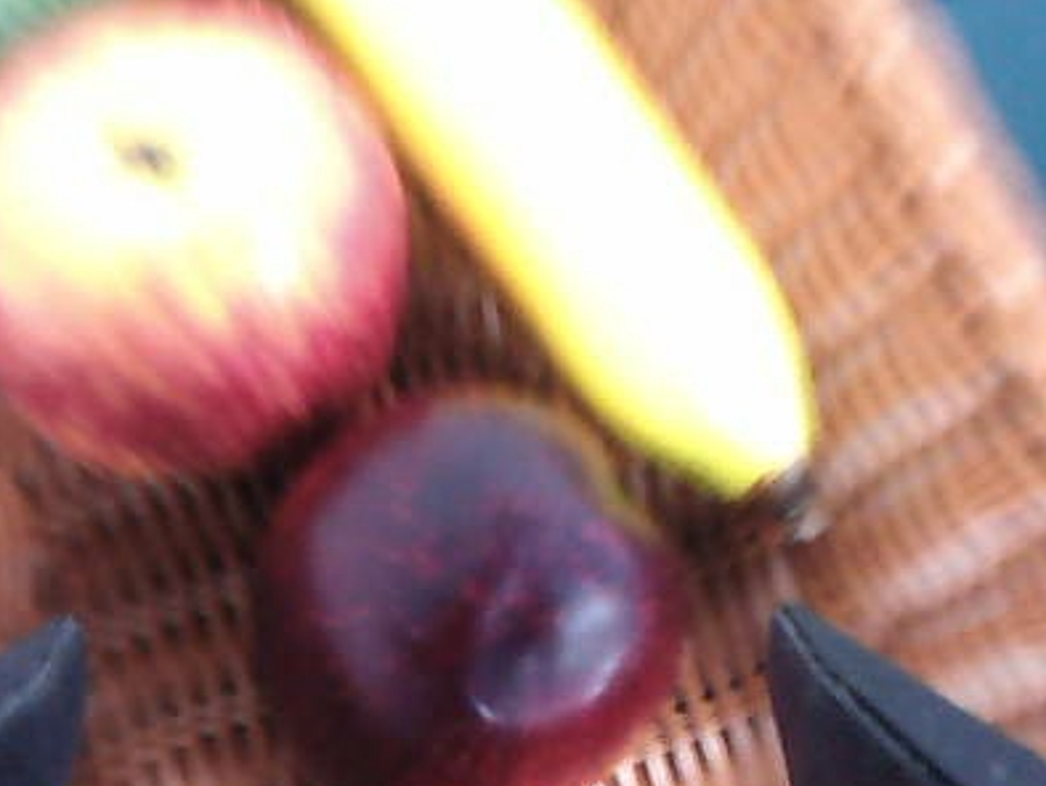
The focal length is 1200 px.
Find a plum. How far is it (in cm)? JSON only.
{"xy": [465, 635], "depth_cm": 14.9}
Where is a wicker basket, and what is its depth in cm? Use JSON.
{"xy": [943, 516], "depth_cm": 18.4}
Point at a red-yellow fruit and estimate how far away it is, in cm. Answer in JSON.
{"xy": [168, 224], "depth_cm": 16.2}
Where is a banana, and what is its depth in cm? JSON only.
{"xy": [465, 65], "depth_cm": 19.7}
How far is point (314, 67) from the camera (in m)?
0.179
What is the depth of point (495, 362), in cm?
22.9
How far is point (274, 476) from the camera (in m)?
0.214
